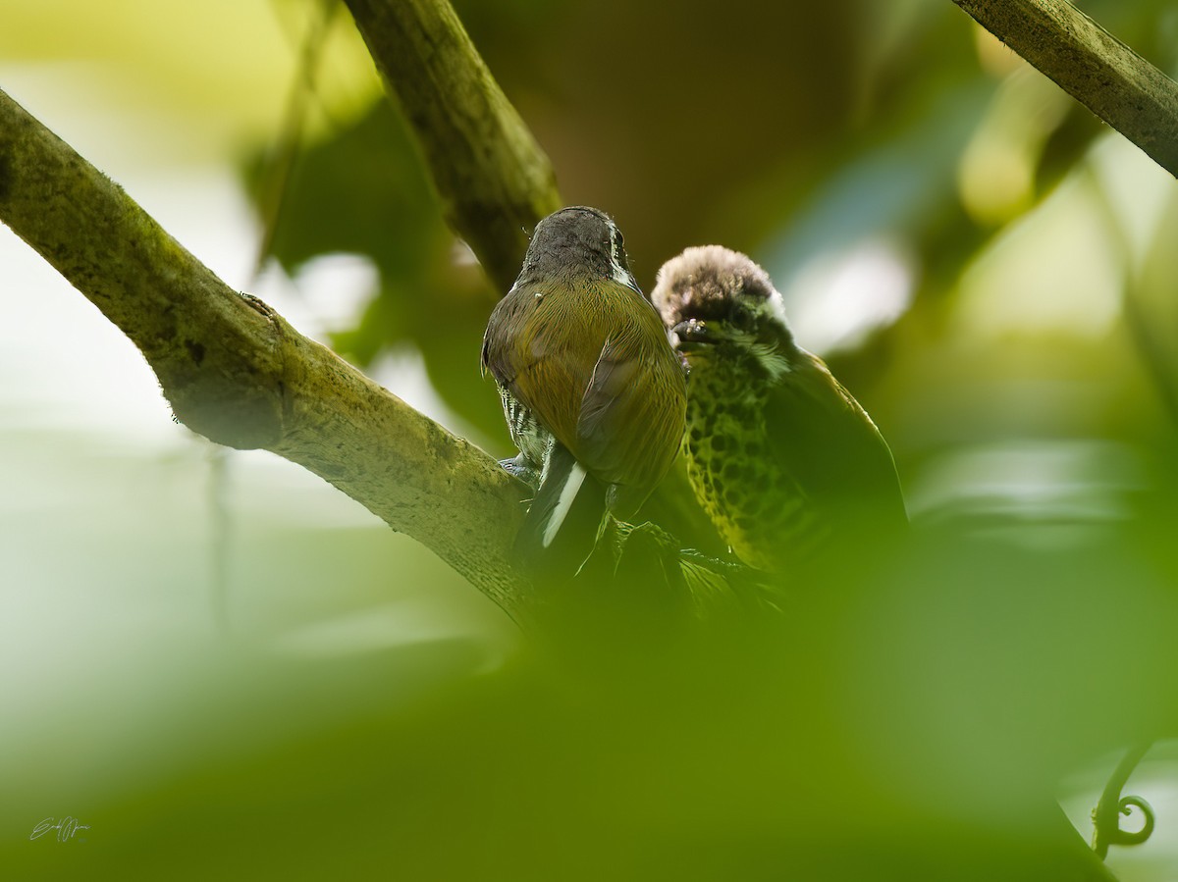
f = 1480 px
The width of the bird at x=583, y=380 is four centimetres.
In camera coordinates, the bird at x=583, y=380 has a depth of thirty-one centimetres.
